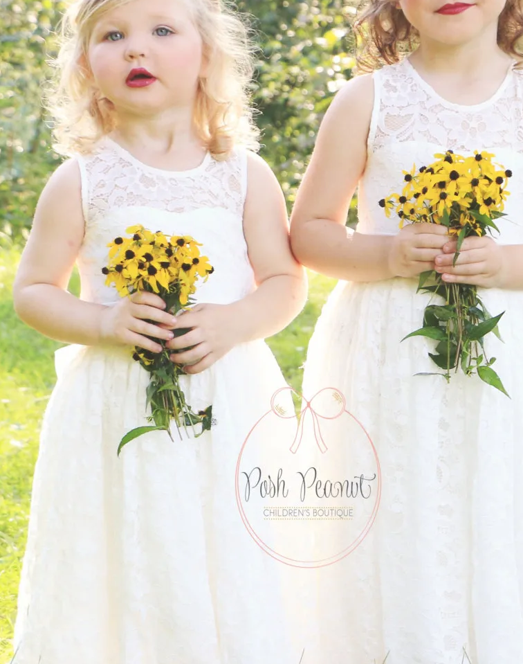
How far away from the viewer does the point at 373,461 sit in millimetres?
2506

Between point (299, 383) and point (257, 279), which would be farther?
point (299, 383)

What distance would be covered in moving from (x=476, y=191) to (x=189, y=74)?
2.39 feet

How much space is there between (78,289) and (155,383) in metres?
4.66

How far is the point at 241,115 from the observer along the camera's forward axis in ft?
8.66

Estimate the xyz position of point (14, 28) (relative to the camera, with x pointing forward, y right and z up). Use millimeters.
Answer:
(8261, -1890, 2320)

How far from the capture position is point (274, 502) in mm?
2527

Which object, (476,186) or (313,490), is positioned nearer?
(476,186)

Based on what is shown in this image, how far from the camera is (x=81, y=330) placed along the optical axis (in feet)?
7.94

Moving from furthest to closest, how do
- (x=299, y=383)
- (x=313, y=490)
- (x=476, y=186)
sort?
(x=299, y=383) > (x=313, y=490) > (x=476, y=186)

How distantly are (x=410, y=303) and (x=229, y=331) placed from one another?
416mm

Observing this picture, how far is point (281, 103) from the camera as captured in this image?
26.2 ft

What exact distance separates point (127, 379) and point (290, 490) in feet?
1.54

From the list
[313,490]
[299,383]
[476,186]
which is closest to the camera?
[476,186]

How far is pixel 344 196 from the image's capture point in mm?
2549

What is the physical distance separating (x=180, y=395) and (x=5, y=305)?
3.63 metres

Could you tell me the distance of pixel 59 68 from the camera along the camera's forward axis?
267cm

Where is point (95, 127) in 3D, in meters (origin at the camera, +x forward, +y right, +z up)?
(2.60, -0.40, 0.49)

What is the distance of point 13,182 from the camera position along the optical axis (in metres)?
7.46

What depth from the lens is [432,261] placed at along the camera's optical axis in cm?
231

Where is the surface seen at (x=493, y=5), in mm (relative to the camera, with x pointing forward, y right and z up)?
(2373, 518, 729)

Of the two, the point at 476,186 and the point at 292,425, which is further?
the point at 292,425

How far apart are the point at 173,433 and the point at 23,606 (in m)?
0.59
